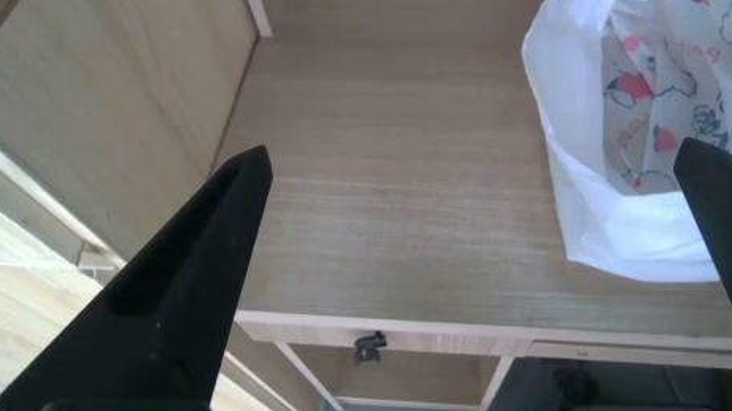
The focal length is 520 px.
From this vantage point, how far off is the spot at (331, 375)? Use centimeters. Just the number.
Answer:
89.5
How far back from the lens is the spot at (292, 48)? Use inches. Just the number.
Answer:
23.2
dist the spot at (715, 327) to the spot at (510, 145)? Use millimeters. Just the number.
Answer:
229
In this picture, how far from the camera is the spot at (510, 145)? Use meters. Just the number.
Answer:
0.496
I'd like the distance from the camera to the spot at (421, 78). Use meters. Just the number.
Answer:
0.550
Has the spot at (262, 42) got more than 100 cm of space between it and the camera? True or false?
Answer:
False.
